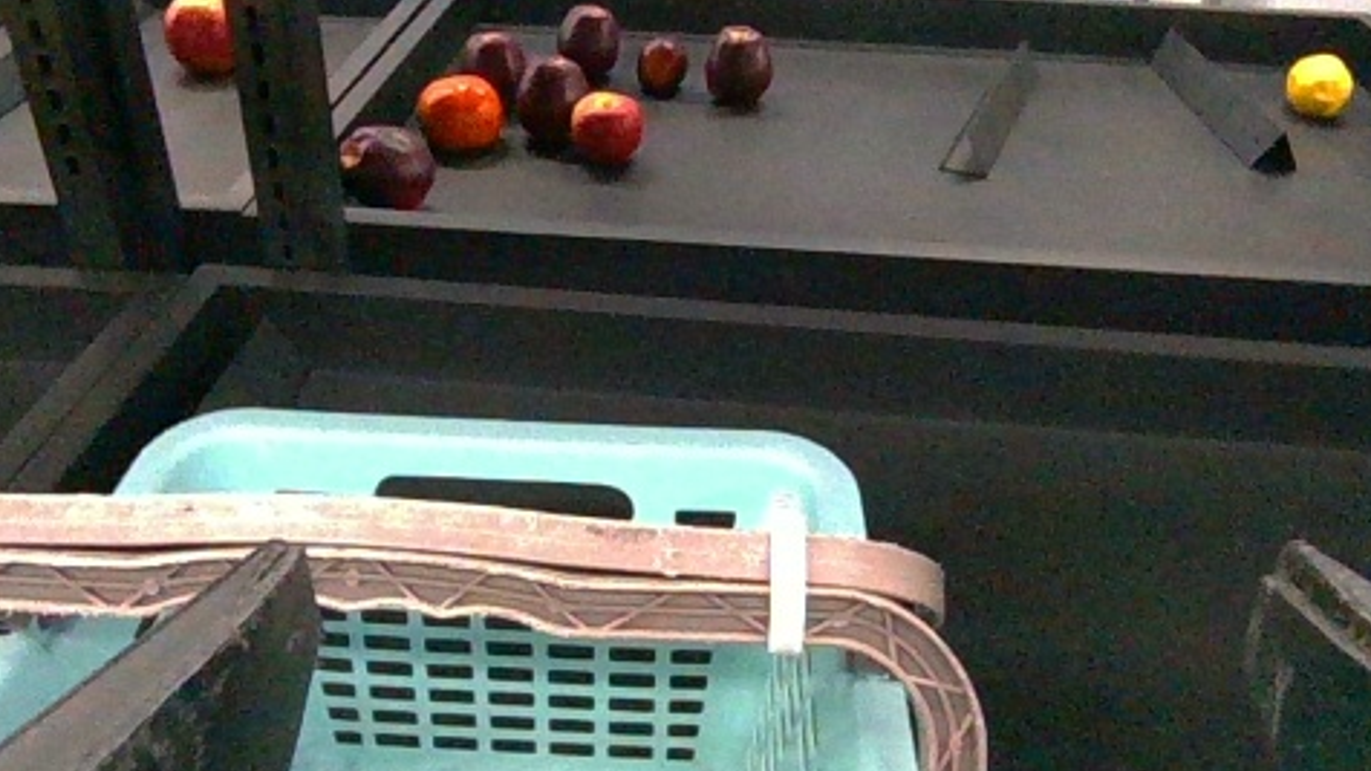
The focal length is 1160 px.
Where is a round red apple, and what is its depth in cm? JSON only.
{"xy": [604, 119], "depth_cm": 114.8}
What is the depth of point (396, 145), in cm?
104.0
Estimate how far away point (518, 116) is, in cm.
122.4
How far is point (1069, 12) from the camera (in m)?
1.495
